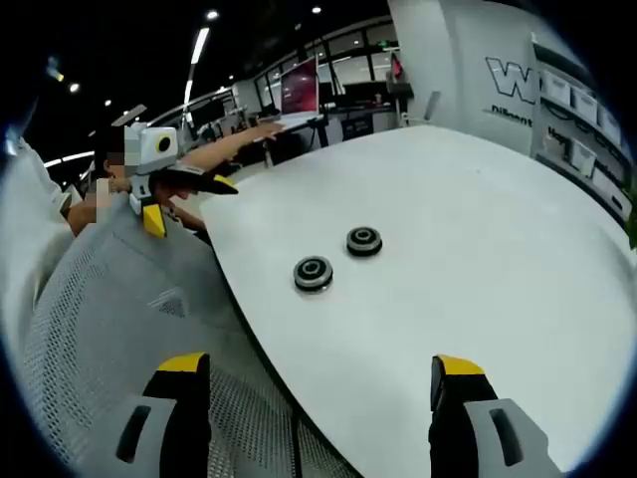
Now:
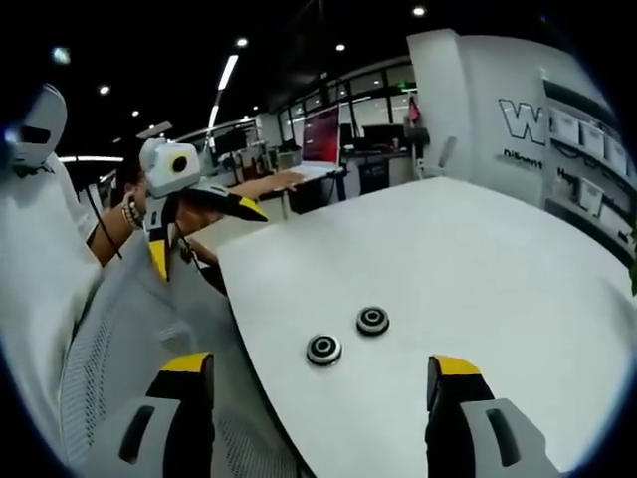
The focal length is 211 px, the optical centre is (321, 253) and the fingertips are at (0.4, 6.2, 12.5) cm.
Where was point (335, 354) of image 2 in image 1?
[325, 276]
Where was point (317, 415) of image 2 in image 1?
[308, 348]
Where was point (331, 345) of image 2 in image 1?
[320, 266]
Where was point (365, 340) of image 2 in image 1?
[357, 260]
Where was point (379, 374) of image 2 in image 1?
[376, 297]
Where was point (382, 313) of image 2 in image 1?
[374, 232]
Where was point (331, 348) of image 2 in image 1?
[321, 269]
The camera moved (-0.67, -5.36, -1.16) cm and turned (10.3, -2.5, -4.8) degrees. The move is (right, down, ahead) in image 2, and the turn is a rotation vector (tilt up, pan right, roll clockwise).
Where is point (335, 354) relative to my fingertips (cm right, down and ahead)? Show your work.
Same point in image 1: (325, 276)
Lens distortion: too large to triangulate
Depth by eye ≈ 22.3 cm
Right of the camera ≈ 1.7 cm
Down from the camera ≈ 11.6 cm
From the fingertips = (right, down, depth) − fingertips = (1.7, 11.6, 22.3) − (0.4, 6.2, 12.5) = (1.3, 5.4, 9.8) cm
Would closing now pinch that exact spot? no
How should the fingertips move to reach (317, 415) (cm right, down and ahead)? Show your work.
Same point in image 1: (308, 348)
Lens distortion: too large to triangulate
Depth by eye ≈ 17.4 cm
Right of the camera ≈ -0.4 cm
Down from the camera ≈ 17.1 cm
From the fingertips = (right, down, depth) − fingertips = (-0.4, 17.1, 17.4) − (0.4, 6.2, 12.5) = (-0.8, 10.9, 4.9) cm
Would closing now pinch that exact spot? no
